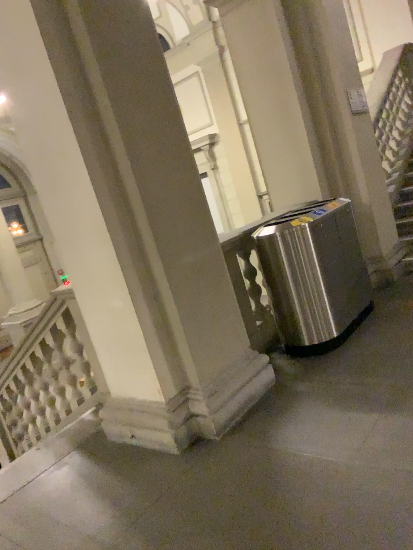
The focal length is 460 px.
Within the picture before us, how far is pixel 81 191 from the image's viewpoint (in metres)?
2.58

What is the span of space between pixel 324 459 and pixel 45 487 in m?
1.66

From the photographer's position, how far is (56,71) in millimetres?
2484

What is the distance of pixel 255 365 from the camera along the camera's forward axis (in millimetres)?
3102

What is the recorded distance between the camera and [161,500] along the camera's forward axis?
7.45ft

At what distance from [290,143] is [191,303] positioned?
2457mm

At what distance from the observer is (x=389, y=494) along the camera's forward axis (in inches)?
73.2

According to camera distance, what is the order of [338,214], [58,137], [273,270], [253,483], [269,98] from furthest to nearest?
1. [269,98]
2. [338,214]
3. [273,270]
4. [58,137]
5. [253,483]

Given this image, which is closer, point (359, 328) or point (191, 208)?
point (191, 208)

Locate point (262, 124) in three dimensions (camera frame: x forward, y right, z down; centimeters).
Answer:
(471, 59, -148)

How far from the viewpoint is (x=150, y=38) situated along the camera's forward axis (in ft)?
9.23

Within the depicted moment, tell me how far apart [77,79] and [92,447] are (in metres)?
2.28

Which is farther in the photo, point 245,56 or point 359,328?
point 245,56

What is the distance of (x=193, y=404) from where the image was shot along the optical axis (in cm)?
273

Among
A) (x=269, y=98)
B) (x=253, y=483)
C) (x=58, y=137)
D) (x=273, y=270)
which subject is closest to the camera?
(x=253, y=483)

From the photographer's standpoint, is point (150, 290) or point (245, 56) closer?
point (150, 290)

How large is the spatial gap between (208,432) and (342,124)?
3.30 metres

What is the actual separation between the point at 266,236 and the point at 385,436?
1569 mm

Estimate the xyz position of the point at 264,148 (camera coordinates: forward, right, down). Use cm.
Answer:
(478, 62, -126)

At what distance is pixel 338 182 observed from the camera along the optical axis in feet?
15.2

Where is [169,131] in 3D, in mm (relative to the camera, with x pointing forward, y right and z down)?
(2828, -219, -851)

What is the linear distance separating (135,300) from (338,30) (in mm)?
3580

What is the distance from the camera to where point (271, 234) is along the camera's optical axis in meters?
3.30
